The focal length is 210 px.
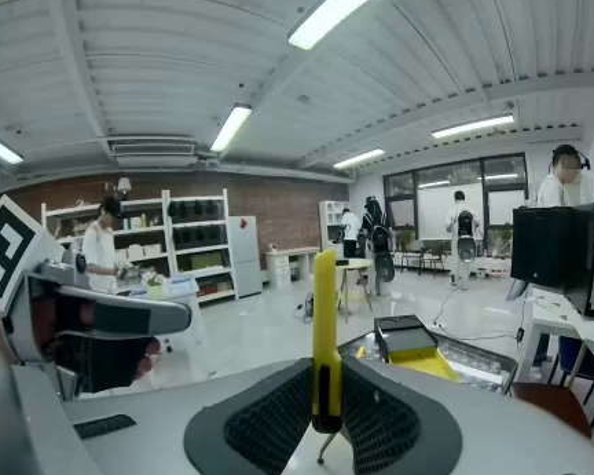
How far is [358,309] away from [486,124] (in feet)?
10.524

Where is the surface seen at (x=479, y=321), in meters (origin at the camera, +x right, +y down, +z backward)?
(2.049, 0.923, -1.699)

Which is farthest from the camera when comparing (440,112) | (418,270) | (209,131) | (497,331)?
(418,270)

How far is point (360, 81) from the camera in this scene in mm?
2161

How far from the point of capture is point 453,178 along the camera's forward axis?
12.627 feet

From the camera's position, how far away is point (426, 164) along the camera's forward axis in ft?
13.856

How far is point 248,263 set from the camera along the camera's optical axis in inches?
154.03

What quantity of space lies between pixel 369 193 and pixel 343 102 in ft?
11.195

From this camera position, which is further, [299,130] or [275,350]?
[299,130]

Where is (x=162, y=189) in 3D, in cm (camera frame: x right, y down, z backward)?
(-250.8, -92.6, -360.6)

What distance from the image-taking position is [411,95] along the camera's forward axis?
2.292 m

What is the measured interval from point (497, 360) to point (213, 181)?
4652 mm

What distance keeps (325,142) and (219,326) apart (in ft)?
12.406

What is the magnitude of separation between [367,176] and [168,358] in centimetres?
593.9

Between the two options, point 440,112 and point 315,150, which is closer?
point 440,112

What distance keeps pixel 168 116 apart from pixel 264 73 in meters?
1.504

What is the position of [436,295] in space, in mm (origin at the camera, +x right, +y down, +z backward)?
(2185, 886, -2737)

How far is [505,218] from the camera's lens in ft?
9.734

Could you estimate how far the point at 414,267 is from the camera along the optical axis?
4.472 m

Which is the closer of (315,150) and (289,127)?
(289,127)

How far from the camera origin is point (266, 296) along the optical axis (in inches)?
149.23

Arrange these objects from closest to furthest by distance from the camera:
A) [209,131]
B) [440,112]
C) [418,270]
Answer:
[440,112] < [209,131] < [418,270]

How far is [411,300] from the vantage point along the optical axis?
2693mm
